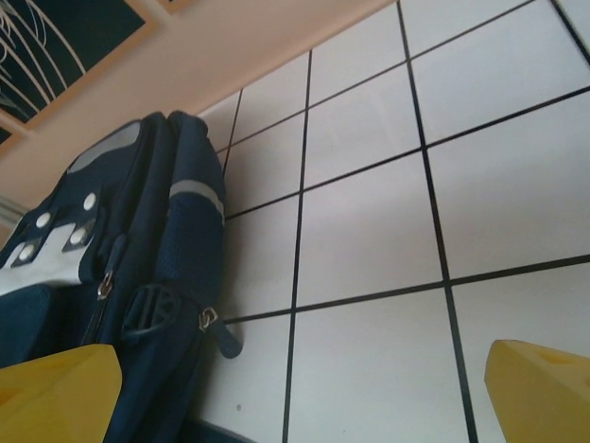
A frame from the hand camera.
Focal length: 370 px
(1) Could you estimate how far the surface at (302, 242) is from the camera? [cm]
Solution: I'd say 27.6 centimetres.
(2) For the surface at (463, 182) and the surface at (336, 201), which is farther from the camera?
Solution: The more distant is the surface at (336, 201).
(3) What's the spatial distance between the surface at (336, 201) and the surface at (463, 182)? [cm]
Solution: Around 8.9 centimetres, point to point.
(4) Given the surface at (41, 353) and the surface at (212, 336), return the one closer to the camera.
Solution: The surface at (41, 353) is nearer.
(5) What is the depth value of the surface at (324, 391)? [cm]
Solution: Maybe 20.9 centimetres.
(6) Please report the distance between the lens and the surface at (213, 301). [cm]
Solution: 25.5 centimetres.
